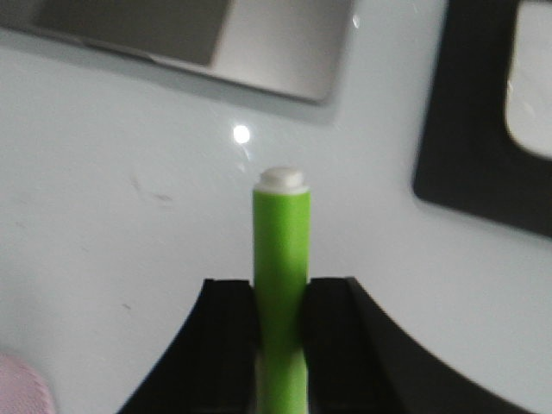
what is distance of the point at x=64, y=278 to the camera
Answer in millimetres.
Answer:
259mm
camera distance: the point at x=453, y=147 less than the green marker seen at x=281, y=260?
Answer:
no
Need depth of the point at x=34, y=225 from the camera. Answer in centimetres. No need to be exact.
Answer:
27cm
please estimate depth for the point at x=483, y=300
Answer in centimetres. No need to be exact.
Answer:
25cm
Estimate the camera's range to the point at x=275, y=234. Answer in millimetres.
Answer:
100mm
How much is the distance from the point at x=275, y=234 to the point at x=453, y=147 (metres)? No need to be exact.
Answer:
0.22m
